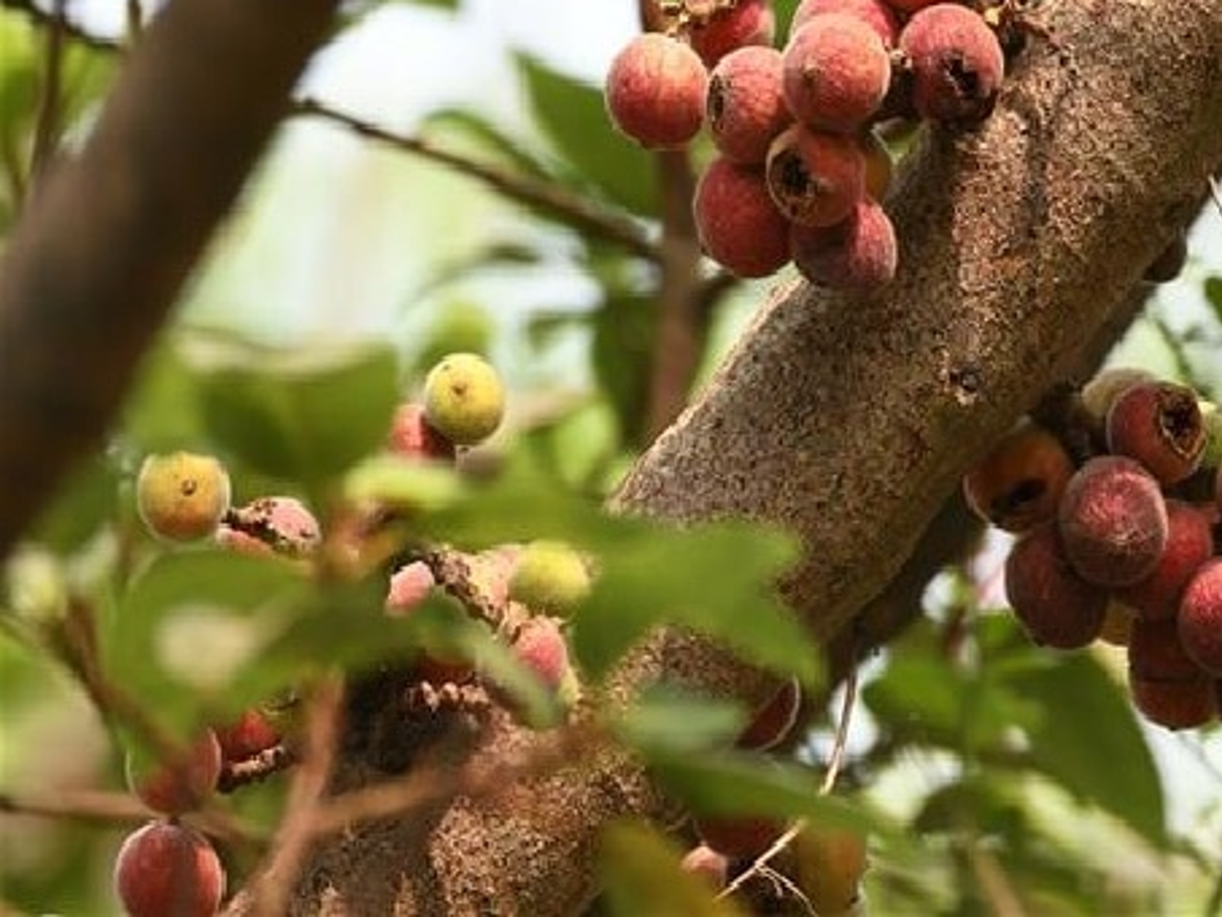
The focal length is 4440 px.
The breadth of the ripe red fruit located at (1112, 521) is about 3 centimetres.
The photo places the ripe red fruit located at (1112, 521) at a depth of 98 centimetres.
